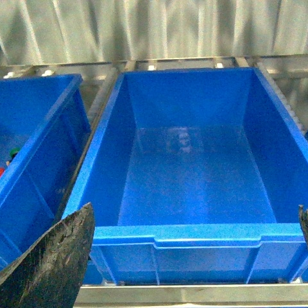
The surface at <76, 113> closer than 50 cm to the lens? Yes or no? No.
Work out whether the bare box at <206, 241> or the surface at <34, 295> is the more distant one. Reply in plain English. Probably the bare box at <206, 241>.
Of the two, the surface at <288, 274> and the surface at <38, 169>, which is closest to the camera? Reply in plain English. It's the surface at <288, 274>.
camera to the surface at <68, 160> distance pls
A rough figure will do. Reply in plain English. Its depth is about 61 cm.
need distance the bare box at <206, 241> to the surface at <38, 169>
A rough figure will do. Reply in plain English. Roughly 34 cm.
